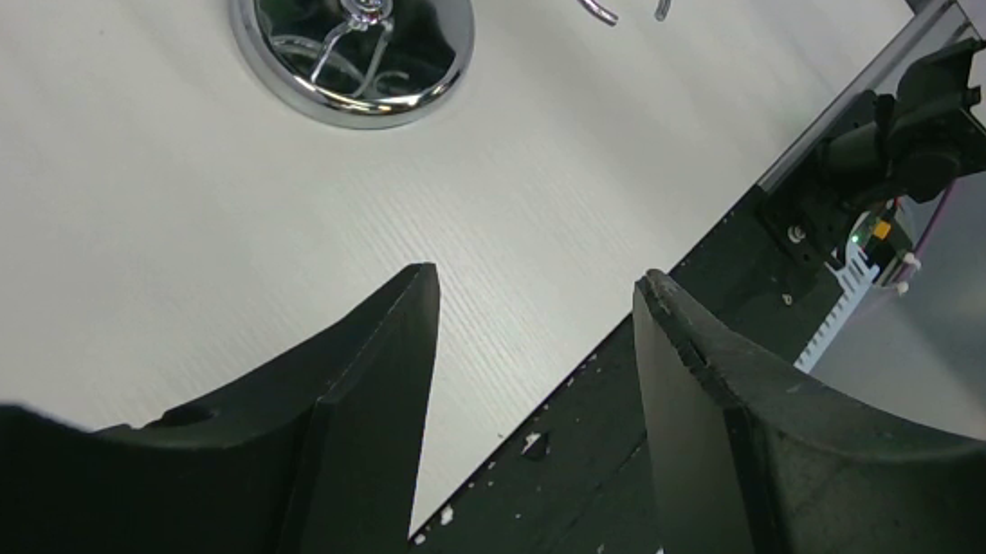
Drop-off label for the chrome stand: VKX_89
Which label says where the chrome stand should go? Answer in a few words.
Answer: VKX_89
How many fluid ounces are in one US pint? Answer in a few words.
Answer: 16 US fluid ounces
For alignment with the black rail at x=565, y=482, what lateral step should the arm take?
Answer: 0.8 in right
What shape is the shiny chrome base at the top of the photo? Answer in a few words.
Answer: A round disc
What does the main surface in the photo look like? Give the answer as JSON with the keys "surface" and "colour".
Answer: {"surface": "flat tabletop", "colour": "white"}
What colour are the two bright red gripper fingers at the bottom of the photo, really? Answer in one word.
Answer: Black
